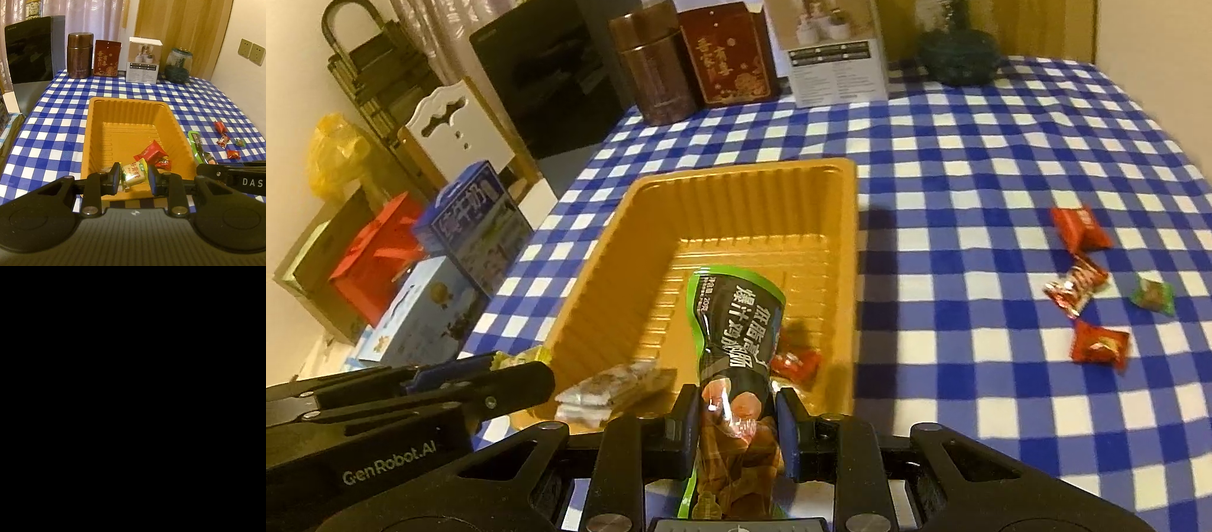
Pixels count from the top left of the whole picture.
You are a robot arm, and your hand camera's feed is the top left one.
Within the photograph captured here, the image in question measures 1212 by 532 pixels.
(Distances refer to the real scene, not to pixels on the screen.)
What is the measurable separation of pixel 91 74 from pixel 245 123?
0.706 m

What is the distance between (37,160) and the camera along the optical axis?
286 mm

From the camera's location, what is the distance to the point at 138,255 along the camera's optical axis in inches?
1.48

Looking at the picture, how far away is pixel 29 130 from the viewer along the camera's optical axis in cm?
34.1

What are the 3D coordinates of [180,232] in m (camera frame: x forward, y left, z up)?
(0.047, -0.018, -0.038)

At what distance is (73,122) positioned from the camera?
1.280 ft

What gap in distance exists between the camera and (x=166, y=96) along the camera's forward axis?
0.569 metres

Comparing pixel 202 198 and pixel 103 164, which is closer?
pixel 202 198

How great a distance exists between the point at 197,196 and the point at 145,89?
1.804 ft

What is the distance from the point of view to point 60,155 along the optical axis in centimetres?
30.9

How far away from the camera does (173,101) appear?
21.87 inches

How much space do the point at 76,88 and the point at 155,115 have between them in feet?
1.050

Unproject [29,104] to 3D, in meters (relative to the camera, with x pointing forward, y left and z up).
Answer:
(0.803, 0.664, 0.178)

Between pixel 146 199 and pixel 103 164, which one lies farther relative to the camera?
pixel 103 164

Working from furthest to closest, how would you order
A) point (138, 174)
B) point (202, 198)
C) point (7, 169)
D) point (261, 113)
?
point (261, 113) > point (7, 169) > point (138, 174) > point (202, 198)

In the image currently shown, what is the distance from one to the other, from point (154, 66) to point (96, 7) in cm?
106.8

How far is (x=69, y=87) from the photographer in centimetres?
52.7
